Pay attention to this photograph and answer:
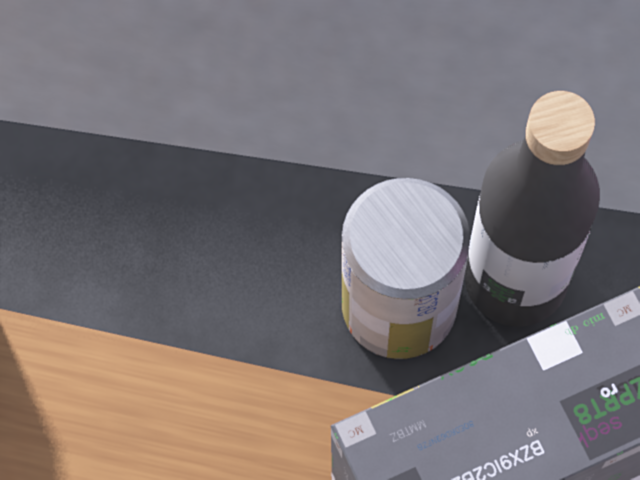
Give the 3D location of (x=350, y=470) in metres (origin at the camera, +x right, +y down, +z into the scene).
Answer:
(0.013, 0.102, 0.811)

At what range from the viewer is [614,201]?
1.682 m

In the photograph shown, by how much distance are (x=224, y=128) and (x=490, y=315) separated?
661 mm

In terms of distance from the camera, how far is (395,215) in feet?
3.106

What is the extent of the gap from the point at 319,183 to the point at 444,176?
0.619m

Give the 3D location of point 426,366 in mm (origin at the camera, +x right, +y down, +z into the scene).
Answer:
(61, 72, 1046)

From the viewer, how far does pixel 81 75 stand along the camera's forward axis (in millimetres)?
1604

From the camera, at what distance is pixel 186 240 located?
1.073m

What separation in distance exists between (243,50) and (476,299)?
1.690 feet

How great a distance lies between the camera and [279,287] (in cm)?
106.3

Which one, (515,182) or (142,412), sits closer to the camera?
(515,182)

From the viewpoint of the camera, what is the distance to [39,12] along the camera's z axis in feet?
4.904

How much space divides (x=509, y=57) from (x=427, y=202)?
1.668ft

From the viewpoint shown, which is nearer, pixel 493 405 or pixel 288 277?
pixel 493 405

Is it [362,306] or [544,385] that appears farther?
[362,306]

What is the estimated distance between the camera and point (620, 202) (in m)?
1.682

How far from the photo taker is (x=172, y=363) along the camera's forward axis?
3.438ft
